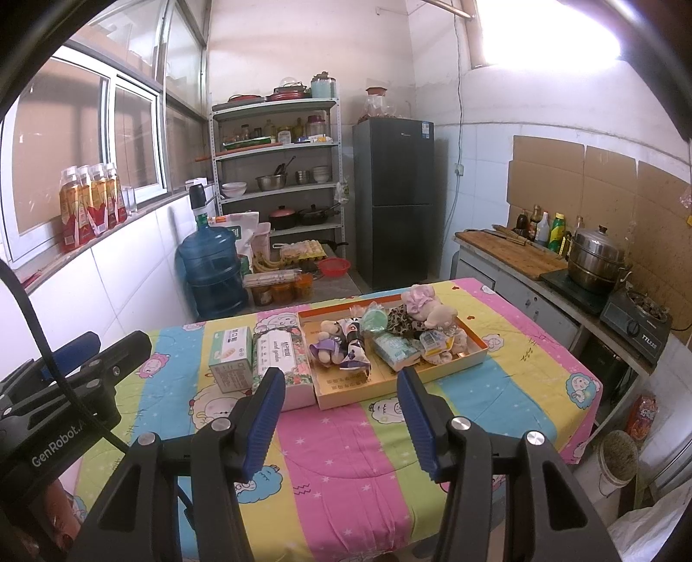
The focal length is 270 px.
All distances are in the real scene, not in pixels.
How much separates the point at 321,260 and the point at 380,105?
1.54 metres

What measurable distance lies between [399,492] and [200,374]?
386 millimetres

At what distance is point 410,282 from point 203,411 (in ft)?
7.38

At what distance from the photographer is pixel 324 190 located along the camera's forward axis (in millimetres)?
2273

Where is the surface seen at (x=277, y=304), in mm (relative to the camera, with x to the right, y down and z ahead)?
(-303, 11, 1200)

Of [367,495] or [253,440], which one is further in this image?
[367,495]

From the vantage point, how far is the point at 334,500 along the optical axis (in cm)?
24.5

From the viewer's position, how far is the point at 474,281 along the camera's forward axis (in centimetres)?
69.8

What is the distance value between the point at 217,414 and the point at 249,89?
2.48m

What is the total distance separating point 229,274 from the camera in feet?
3.59

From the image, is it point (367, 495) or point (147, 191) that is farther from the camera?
point (147, 191)

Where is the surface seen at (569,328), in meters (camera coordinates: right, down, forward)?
(0.841, 0.099, 0.714)

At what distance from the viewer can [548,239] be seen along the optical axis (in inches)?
45.87

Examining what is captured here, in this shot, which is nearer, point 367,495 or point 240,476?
point 240,476

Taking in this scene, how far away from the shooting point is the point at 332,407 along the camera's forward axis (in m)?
0.36

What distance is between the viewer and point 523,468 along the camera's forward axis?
0.06m

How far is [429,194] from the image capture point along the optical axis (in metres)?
2.04
